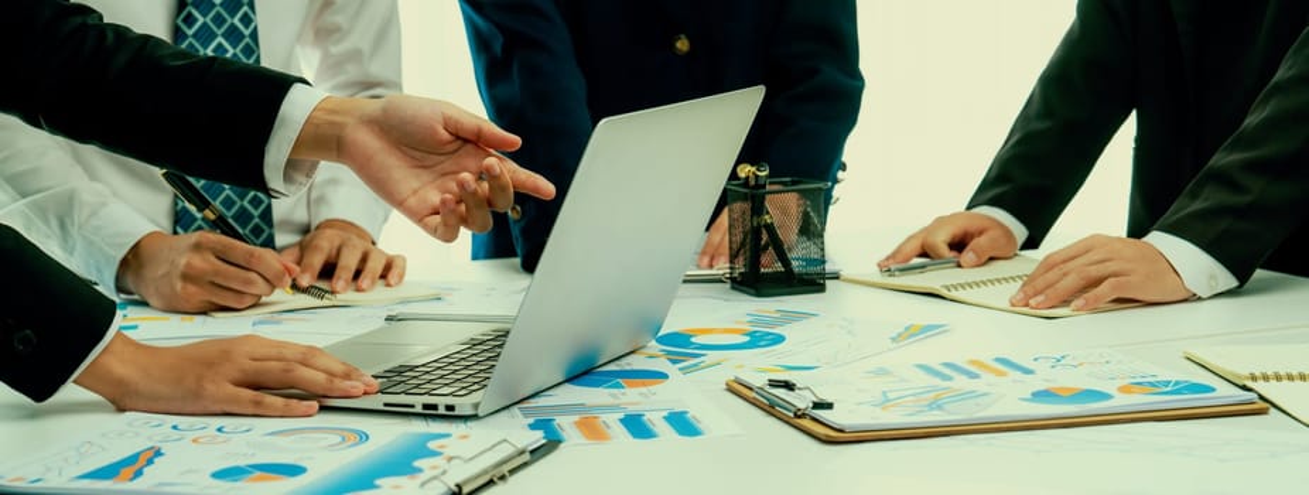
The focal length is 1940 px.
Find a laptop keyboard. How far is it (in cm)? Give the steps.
Pixel: (448, 369)
Edges: (379, 392), (503, 347)
Size in the image = √((503 − 379)² + (392 − 347)²) = 132 px
Real size ≈ 7.8 cm
Depth = focal length × real size ÷ size in the image = 1940 × 7.8 ÷ 132 = 114.6 cm
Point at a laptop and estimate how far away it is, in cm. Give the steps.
Pixel: (576, 269)
Edges: (372, 409), (762, 95)
Size in the image = √((762 − 372)² + (409 − 95)²) = 501 px
Real size ≈ 29.5 cm
Depth = focal length × real size ÷ size in the image = 1940 × 29.5 ÷ 501 = 114.2 cm
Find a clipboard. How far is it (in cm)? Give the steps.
Pixel: (1002, 426)
Edges: (731, 392), (1265, 413)
Size in the image = √((1265 − 731)² + (413 − 392)²) = 534 px
Real size ≈ 29.3 cm
Depth = focal length × real size ÷ size in the image = 1940 × 29.3 ÷ 534 = 106.4 cm
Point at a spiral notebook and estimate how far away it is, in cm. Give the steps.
Pixel: (977, 286)
Edges: (841, 275), (1138, 303)
Size in the image = √((1138 − 841)² + (303 − 275)²) = 298 px
Real size ≈ 22.7 cm
Depth = focal length × real size ÷ size in the image = 1940 × 22.7 ÷ 298 = 147.8 cm
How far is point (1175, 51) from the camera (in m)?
1.644
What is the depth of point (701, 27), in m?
1.786
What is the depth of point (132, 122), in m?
1.189
